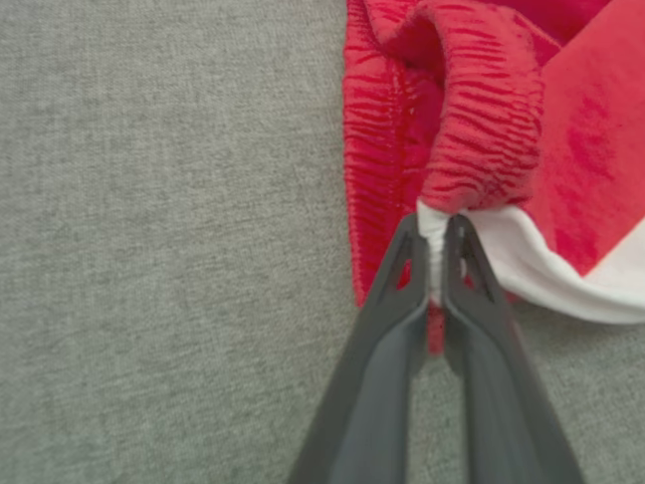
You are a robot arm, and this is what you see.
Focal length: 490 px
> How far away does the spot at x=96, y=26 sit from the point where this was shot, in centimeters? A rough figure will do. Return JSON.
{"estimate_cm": 16}
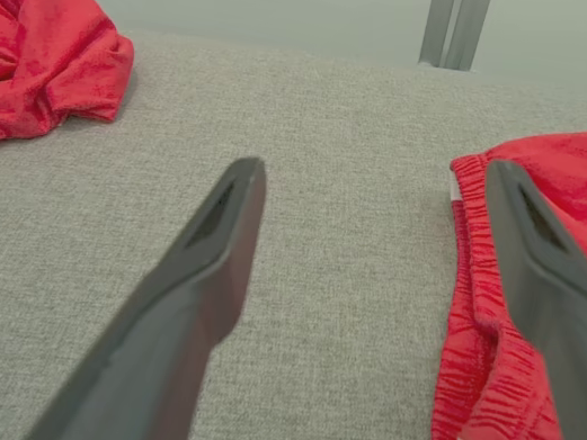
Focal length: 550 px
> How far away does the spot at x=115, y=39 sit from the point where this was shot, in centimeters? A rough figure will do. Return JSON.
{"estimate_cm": 36}
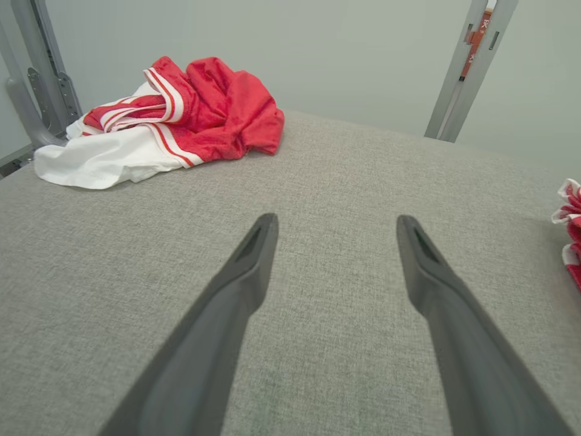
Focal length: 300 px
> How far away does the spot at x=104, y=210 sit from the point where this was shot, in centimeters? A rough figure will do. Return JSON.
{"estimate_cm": 25}
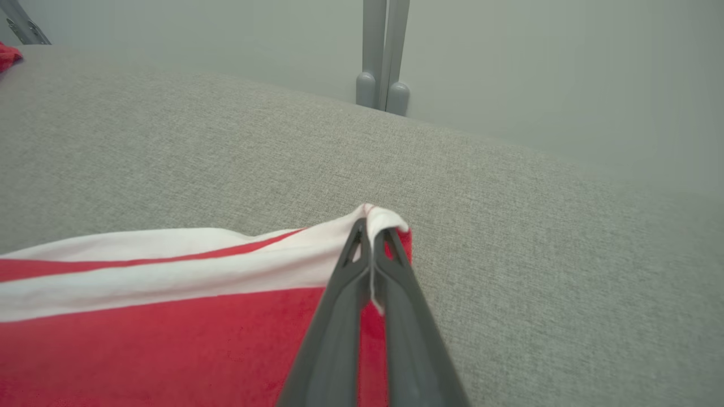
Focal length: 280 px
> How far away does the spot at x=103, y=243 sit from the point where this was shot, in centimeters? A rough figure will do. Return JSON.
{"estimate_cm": 15}
